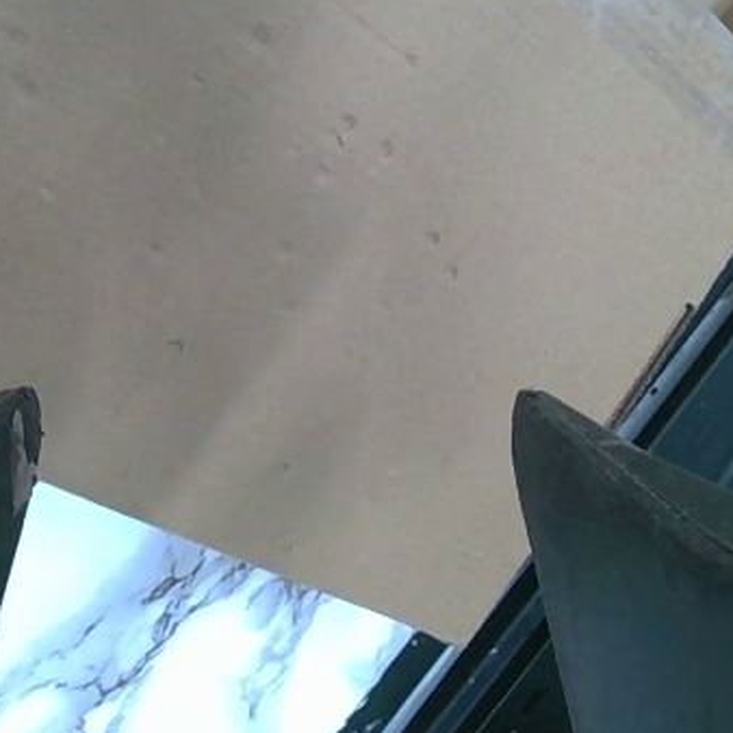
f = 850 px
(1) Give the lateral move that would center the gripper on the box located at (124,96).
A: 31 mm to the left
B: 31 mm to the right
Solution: A: 31 mm to the left
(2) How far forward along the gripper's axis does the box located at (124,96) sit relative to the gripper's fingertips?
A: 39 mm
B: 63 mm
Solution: B: 63 mm
